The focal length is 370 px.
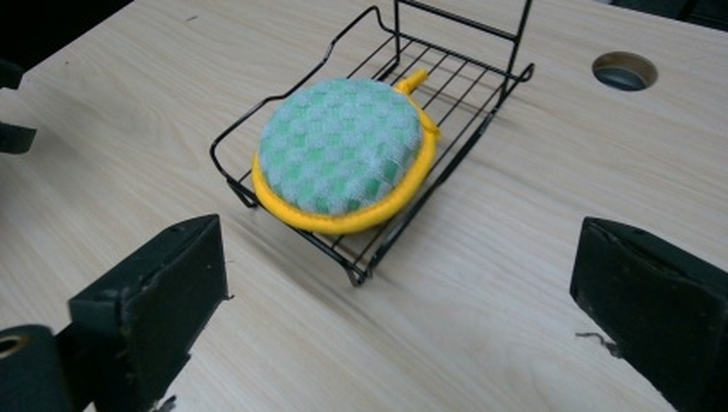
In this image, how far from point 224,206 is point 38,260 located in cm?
15.4

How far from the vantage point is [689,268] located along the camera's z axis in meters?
0.07

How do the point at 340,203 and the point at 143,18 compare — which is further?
the point at 143,18

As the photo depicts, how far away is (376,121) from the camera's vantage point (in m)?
0.23

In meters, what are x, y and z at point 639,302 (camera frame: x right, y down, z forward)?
(0.053, 0.019, 0.072)

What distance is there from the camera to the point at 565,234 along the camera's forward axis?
25.0 centimetres

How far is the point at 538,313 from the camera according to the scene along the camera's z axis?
227 mm

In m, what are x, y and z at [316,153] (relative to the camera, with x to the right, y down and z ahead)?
(-0.028, -0.032, 0.227)

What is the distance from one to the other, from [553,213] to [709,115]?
152mm

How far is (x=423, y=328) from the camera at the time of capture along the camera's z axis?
0.23 m

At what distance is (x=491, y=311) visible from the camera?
231 mm

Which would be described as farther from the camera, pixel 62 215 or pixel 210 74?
pixel 210 74

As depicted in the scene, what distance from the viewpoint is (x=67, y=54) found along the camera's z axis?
1.456 ft

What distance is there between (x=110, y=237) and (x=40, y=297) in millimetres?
62

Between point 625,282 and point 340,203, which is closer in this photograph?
point 625,282

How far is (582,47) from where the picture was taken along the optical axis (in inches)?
13.22

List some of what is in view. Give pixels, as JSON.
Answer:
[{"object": "black wire rack", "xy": [467, 136]}]

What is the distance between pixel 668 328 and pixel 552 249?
7.60 inches
